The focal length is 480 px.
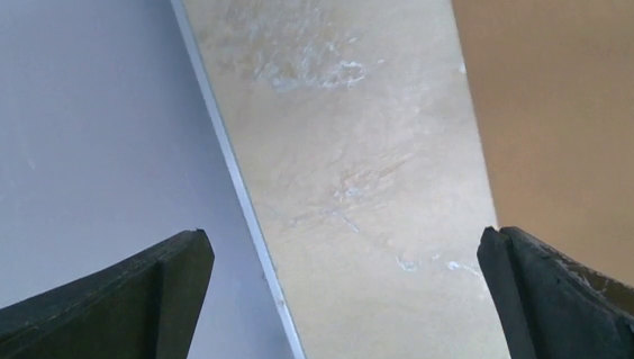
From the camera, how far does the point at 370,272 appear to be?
0.362m

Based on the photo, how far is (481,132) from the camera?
0.305 meters

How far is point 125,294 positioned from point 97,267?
0.238 metres

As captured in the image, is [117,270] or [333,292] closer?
[117,270]

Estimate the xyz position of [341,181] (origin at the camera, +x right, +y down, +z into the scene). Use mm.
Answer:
(19, 1, 354)

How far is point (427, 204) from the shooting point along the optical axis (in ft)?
1.087

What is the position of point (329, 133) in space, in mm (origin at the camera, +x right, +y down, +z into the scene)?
(10, -33, 349)

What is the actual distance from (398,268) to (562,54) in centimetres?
18.3

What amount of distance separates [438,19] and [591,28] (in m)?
0.092

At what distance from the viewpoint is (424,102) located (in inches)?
12.43

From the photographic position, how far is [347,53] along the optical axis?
1.083 feet

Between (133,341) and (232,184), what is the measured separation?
292 mm

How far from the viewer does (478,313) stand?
33.5 centimetres

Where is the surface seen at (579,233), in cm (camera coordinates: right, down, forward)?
(16.9, 3.5, 29.3)

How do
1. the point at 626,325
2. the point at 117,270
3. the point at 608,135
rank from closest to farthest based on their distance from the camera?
1. the point at 626,325
2. the point at 117,270
3. the point at 608,135

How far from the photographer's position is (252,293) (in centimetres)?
41.7

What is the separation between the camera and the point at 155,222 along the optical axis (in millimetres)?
368

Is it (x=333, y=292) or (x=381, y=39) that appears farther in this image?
(x=333, y=292)

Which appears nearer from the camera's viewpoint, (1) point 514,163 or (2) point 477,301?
(1) point 514,163

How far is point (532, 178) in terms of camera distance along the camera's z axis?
0.978 feet

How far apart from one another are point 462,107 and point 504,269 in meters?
0.186

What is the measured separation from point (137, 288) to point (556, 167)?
0.264 m

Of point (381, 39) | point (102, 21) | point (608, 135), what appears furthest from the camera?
point (102, 21)
